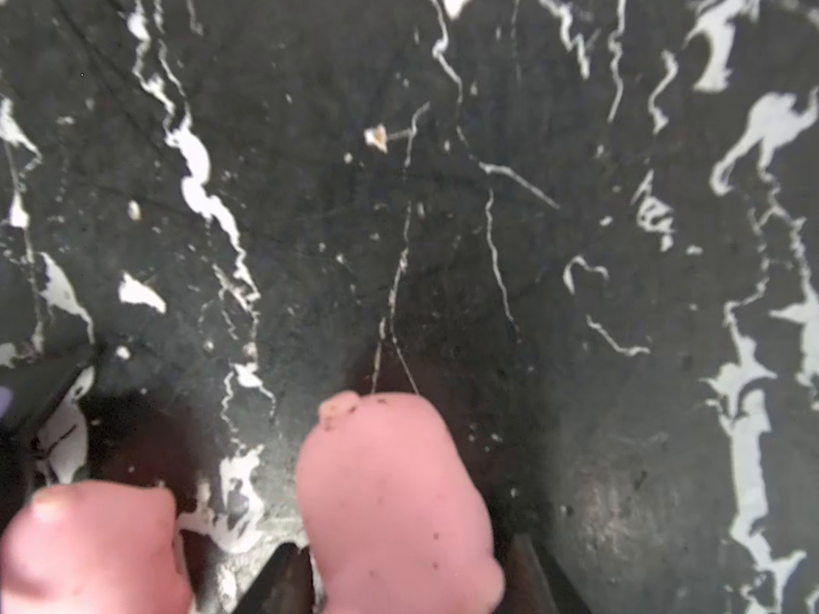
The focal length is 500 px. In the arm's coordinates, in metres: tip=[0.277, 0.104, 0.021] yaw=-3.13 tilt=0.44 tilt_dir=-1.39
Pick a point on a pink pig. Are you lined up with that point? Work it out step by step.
Pink pig: pixel (386, 494)
Going straight down, the gripper lands at: (416, 566)
Error right in the image ≈ -0.004 m
Error up in the image ≈ 0.018 m
Image right, in the arm's axes = (cos(yaw), sin(yaw)) = (cos(-3.13), sin(-3.13)) = (-1.000, -0.012)
Image up, in the arm's axes = (-sin(yaw), cos(yaw)) = (0.012, -1.000)
Move = error right * image right + error up * image up = -0.004 * (-1.000, -0.012) + 0.018 * (0.012, -1.000) = (0.004, -0.018) m
Target = tip + move = (0.277, 0.104) + (0.004, -0.018) = (0.281, 0.086) m
Length of the move = sqrt(0.004^2 + (-0.018)^2) = 0.018 m
Lined up (within 0.02 m)? 0.018 < 0.02, so yes
